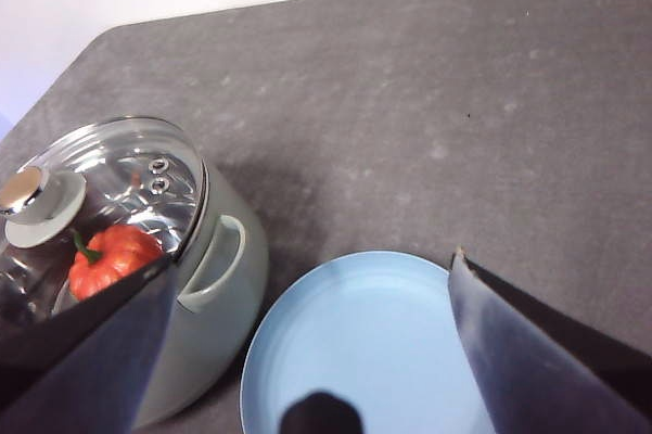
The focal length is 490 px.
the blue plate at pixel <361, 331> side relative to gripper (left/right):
right
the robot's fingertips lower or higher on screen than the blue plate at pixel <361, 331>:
higher
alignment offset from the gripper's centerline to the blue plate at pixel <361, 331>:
1.6 in to the right and 7.7 in down
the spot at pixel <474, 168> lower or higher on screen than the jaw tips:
higher
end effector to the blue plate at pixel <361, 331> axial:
8.4 in
